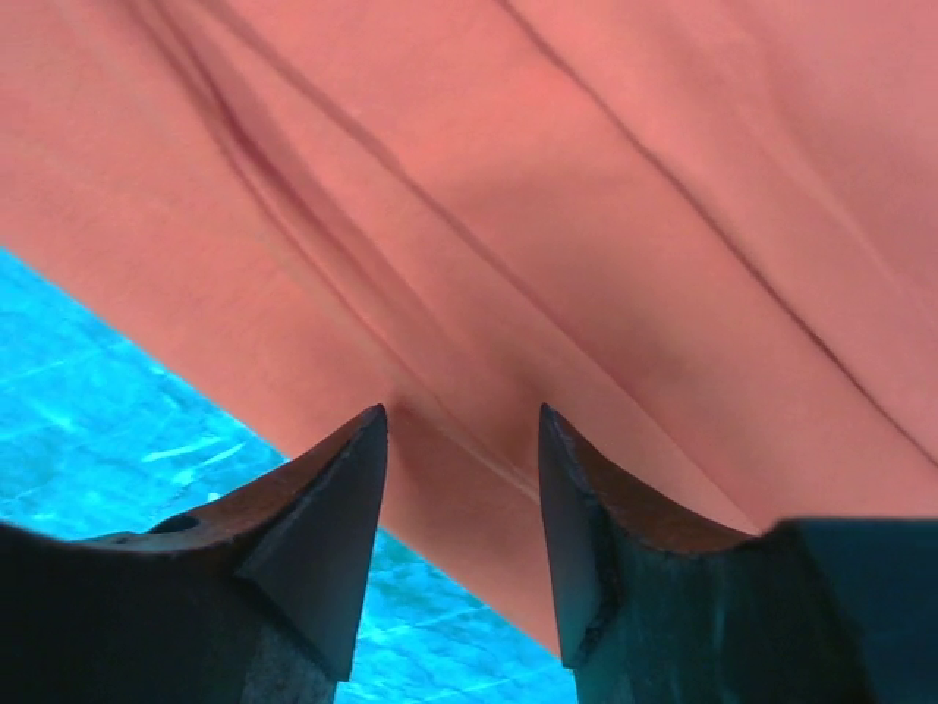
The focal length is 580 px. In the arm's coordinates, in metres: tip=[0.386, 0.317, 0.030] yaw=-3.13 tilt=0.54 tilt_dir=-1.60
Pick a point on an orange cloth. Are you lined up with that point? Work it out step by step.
Orange cloth: pixel (586, 176)
Spot straight below the gripper: (460, 403)
Gap right in the image ≈ 0.032 m
Gap up in the image ≈ 0.060 m
Image right, in the arm's axes = (cos(yaw), sin(yaw)) = (cos(-3.13), sin(-3.13)) = (-1.000, -0.012)
Image up, in the arm's axes = (-sin(yaw), cos(yaw)) = (0.012, -1.000)
Move = gap right × image right + gap up × image up = 0.032 × (-1.000, -0.012) + 0.060 × (0.012, -1.000) = (-0.031, -0.060) m
Target = tip + move = (0.386, 0.317) + (-0.031, -0.060) = (0.355, 0.257) m
Length of the move = √((-0.031)² + (-0.060)²) = 0.068 m
Lined up (within 0.02 m)? 0.068 ≥ 0.02, so no
